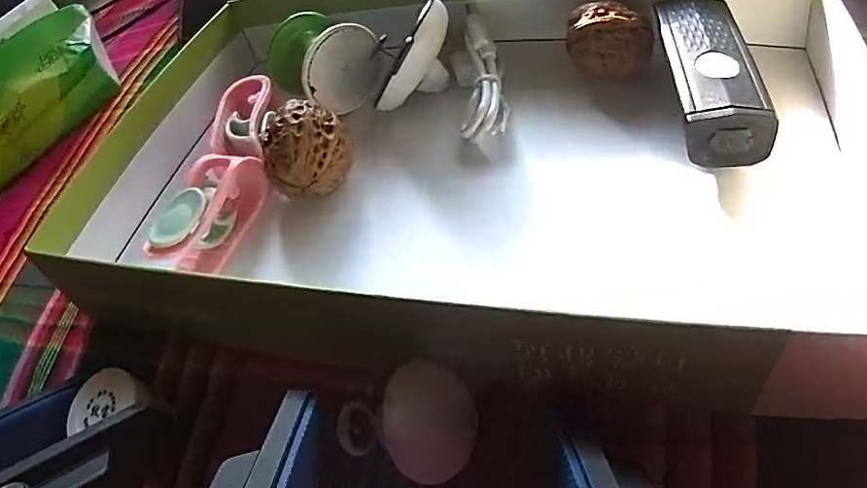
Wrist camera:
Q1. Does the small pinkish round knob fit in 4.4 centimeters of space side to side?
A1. yes

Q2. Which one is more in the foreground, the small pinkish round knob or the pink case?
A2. small pinkish round knob

